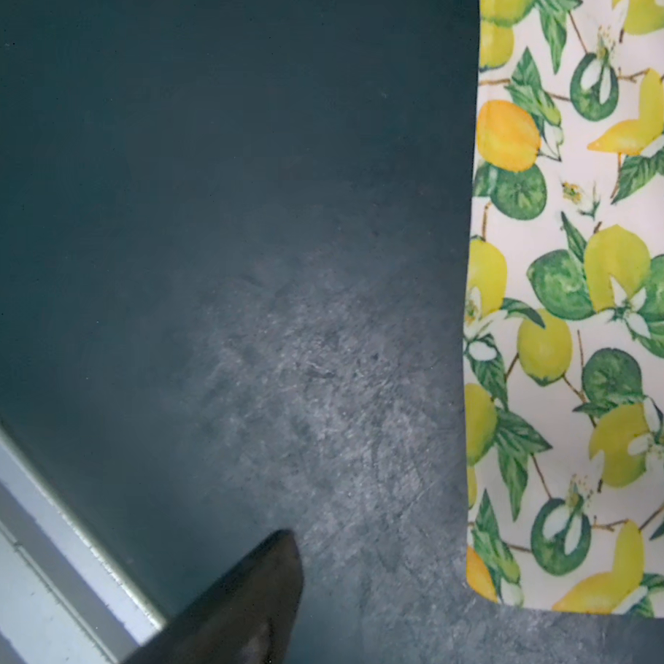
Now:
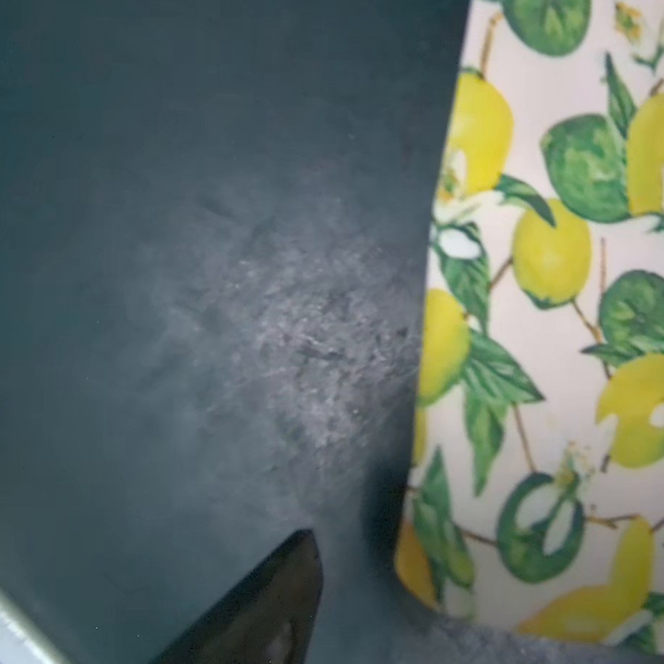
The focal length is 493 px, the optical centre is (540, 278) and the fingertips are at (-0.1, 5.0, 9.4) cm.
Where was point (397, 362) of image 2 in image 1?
[371, 377]
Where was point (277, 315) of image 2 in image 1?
[291, 349]
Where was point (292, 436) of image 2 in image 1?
[302, 432]
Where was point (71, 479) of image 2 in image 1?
[155, 468]
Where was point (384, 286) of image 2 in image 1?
[362, 326]
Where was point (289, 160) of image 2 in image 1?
[298, 246]
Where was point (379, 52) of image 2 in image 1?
[356, 173]
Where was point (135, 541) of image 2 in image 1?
[196, 510]
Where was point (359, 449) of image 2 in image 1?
[346, 439]
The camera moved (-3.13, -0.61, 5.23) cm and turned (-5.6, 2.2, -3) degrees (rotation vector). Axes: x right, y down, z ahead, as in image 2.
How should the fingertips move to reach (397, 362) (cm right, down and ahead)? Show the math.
Same point in image 1: (371, 377)
Lens distortion: small
Corrected for the turn = (371, 377) rotated by (5.6, -2.2, 3) degrees = (348, 319)
Parallax in x = 348 − 397 = -49 px
Pixels from centre = 348 − 540 = -192 px
Depth = (focal length × move right − pixels from centre × move ahead) ÷ parallax = (493 × (-3.13) − (-192) × 5.23) ÷ (-49) = (-1543.09 − (-1004.16)) ÷ (-49) = -538.93 ÷ (-49) = 11.0 cm
Right of the camera = (x − centre x) × depth ÷ focal length = (397 − 540) × 11.0 ÷ 493 = -3.2 cm
Down from the camera = (y − centre y) × depth ÷ focal length = (362 − 278) × 11.0 ÷ 493 = 1.9 cm
From the fingertips = (right, down, depth) − fingertips = (-3.2, 1.9, 11.0) − (-0.1, 5.0, 9.4) = (-3.1, -3.1, 1.6) cm
Between the fingers? no
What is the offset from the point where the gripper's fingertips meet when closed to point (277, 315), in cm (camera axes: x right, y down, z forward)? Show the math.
Same point in image 1: (291, 349)
Lens distortion: small, but non-square pixels can throw off triangulation
Depth by eye ≈ 11.2 cm
Right of the camera = (x − centre x) × depth ÷ focal length = (277 − 540) × 11.2 ÷ 493 = -6.0 cm
Down from the camera = (y − centre y) × depth ÷ focal length = (315 − 278) × 11.2 ÷ 493 = 0.8 cm
From the fingertips = (right, down, depth) − fingertips = (-6.0, 0.8, 11.2) − (-0.1, 5.0, 9.4) = (-5.9, -4.2, 1.8) cm
Between the fingers? no
